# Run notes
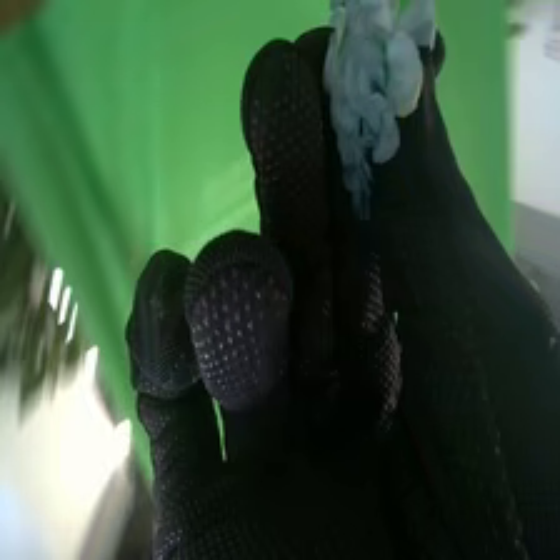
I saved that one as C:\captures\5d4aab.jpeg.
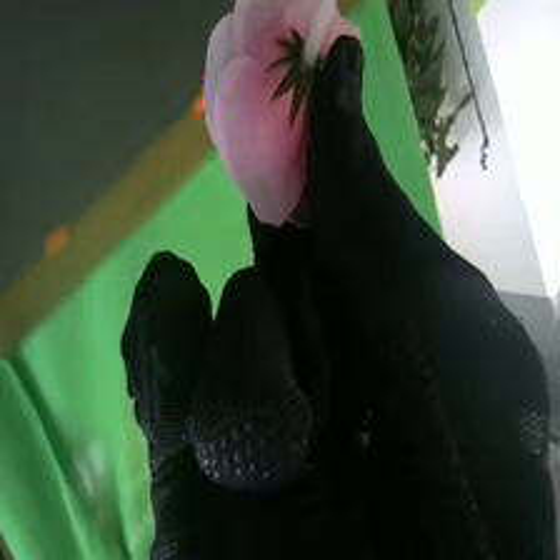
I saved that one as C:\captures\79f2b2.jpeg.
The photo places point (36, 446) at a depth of 109.3cm.
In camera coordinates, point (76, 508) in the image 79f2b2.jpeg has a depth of 112.7cm.
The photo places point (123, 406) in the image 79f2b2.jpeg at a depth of 116.0cm.
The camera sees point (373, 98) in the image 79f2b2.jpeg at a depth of 118.0cm.
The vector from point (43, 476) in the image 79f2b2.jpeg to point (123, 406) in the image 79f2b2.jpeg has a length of 31.8cm.
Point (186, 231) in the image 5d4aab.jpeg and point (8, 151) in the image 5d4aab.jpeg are 61.9cm apart.
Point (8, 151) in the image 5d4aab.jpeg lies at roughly 100.3cm from the camera.
